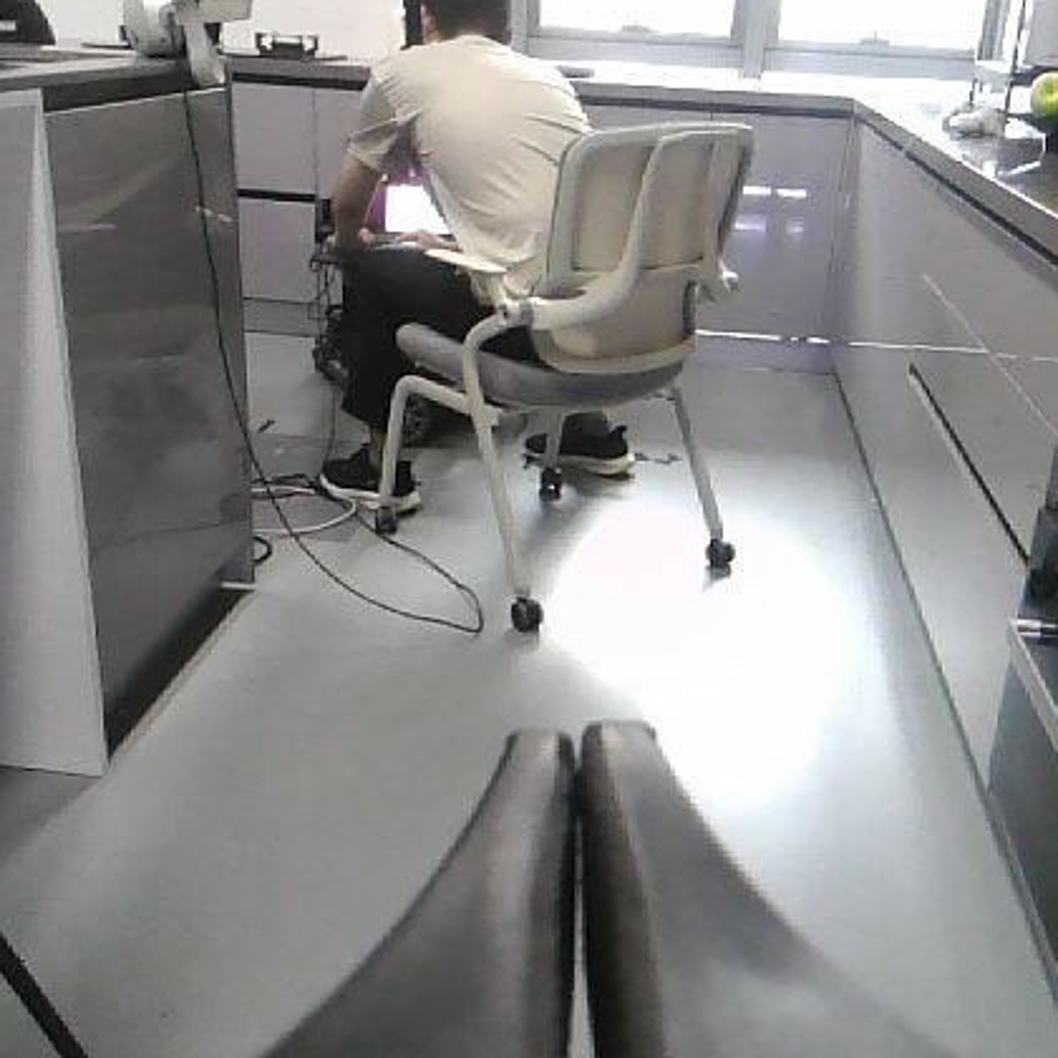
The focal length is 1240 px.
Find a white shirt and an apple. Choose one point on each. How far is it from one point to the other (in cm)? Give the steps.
White shirt: at (487, 114), depth: about 222.2 cm
Apple: at (1051, 99), depth: about 208.9 cm
Difference in the image plane: about 95.0 cm
Depth difference = 222.2 - 208.9 = 13.3 cm
Straight-line distance = sqrt(difference in the image plane^2 + depth difference^2) = sqrt(95.0^2 + 13.3^2) = 95.9 cm
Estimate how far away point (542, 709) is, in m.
1.926
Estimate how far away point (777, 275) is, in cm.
380.4
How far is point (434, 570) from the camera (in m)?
2.396
